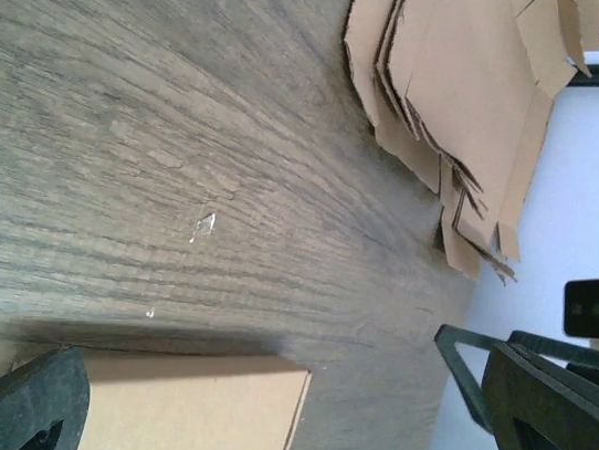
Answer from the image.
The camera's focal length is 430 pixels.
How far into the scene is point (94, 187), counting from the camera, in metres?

Roughly 0.201 m

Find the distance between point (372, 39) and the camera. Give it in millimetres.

Roughly 352 mm

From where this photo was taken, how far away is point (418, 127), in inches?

Roughly 15.9 in

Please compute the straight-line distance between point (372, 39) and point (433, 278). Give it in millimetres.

Roughly 344 mm

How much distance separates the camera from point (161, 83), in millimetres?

Roughly 218 mm

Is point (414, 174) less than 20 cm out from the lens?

No

